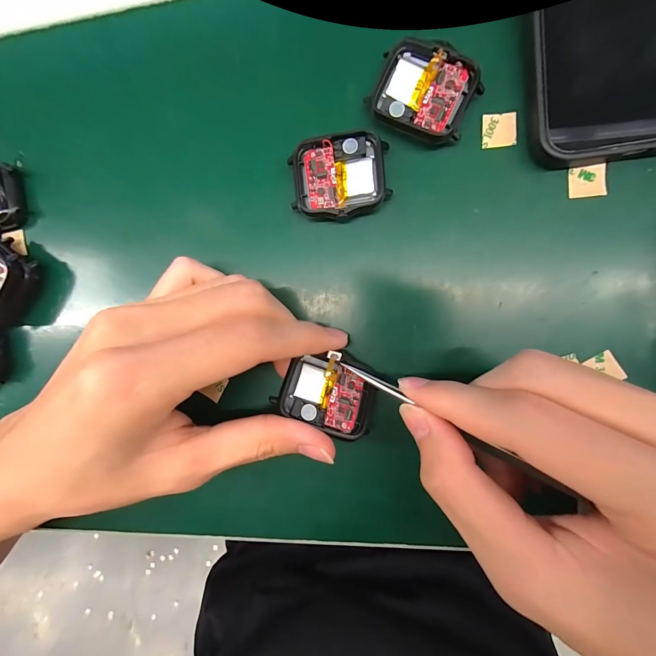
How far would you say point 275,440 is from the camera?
0.13 meters

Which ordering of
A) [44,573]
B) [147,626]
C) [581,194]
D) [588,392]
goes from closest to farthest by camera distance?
[588,392], [581,194], [147,626], [44,573]

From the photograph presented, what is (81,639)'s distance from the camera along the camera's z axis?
104.7cm

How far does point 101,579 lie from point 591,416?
1.52 meters

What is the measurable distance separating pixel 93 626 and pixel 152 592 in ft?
0.91

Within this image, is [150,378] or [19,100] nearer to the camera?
[150,378]

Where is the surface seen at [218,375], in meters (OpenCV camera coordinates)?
(-0.039, 0.017, 0.109)

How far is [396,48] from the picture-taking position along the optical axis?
0.14 m

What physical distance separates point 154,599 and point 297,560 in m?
1.08

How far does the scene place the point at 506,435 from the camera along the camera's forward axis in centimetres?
9.7

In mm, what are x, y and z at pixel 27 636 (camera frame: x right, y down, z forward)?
(-1081, 1112, 1089)

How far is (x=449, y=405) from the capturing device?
115 mm

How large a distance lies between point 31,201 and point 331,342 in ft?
0.66

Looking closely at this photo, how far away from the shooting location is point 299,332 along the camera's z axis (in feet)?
0.43

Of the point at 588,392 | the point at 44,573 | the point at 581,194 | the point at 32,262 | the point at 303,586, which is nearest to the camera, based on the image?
the point at 588,392

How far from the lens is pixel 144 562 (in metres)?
1.00

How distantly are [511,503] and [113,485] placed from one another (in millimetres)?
147

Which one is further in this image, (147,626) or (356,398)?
(147,626)

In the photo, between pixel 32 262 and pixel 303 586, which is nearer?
pixel 32 262

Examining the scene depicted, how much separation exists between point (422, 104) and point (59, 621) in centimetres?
175.0

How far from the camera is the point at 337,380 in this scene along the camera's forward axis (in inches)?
5.84

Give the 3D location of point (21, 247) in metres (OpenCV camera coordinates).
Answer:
(-0.182, -0.048, 0.180)

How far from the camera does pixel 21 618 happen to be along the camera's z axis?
3.598 ft
